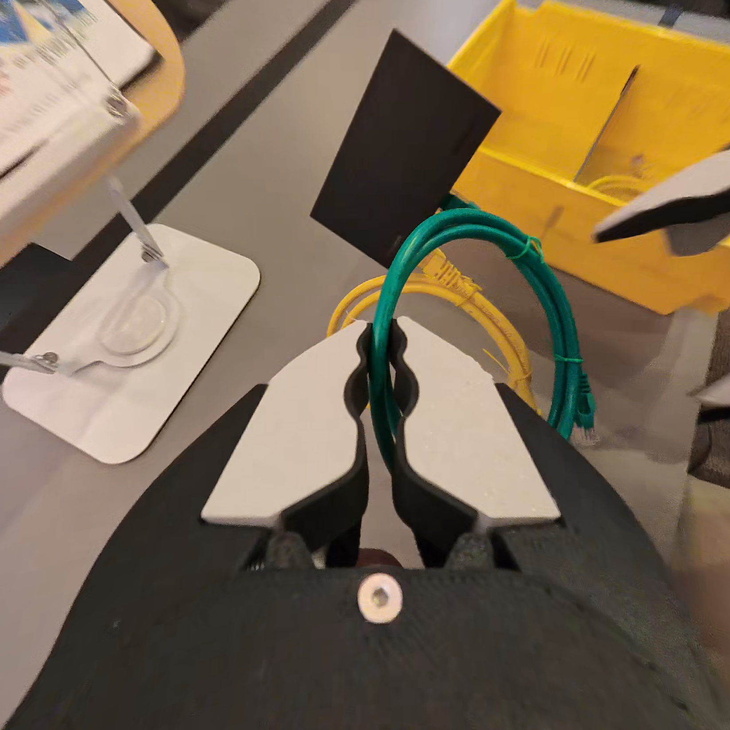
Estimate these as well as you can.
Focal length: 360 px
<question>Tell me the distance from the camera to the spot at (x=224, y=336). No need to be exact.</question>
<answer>35cm</answer>
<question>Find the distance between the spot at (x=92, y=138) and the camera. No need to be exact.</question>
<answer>20cm</answer>
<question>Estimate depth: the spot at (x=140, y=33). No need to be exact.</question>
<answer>22cm</answer>
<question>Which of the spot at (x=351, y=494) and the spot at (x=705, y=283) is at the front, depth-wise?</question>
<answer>the spot at (x=351, y=494)</answer>
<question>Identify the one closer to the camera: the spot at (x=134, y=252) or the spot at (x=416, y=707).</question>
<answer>the spot at (x=416, y=707)</answer>
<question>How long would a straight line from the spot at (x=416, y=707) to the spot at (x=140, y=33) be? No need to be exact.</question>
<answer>34cm</answer>
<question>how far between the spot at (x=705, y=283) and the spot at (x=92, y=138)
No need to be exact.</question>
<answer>42cm</answer>
